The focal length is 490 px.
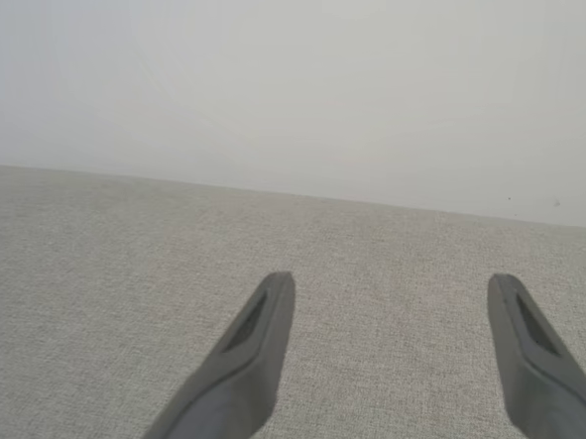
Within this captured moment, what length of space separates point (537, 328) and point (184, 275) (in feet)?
0.95

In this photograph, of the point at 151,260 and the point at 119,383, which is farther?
the point at 151,260

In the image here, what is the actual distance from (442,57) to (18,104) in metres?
0.61

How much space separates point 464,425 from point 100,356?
7.81 inches

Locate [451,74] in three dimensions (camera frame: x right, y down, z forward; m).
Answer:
(0.193, -0.178, 0.582)

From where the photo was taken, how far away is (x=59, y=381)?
27.5 centimetres

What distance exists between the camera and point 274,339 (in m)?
0.09

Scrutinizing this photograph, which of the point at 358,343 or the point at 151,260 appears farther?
the point at 151,260

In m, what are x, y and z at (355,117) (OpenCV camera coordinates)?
(0.082, -0.134, 0.644)

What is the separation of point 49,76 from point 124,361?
60.2 centimetres

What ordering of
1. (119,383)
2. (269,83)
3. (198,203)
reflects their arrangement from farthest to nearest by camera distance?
(269,83), (198,203), (119,383)

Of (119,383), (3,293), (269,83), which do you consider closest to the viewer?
(119,383)

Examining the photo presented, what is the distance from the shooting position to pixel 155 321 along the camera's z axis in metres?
0.31

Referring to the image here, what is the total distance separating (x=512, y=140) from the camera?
0.59m

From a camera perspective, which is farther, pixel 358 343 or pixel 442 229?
pixel 442 229

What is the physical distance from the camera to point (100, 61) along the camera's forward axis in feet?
2.37

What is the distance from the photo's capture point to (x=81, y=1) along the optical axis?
694 millimetres

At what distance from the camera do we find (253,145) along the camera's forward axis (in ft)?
2.32

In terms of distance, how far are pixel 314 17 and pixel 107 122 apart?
342 millimetres

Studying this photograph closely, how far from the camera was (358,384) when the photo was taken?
255mm

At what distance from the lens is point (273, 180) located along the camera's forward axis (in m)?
0.72

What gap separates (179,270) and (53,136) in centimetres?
54.3

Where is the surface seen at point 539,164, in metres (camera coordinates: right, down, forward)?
(0.317, -0.072, 0.592)
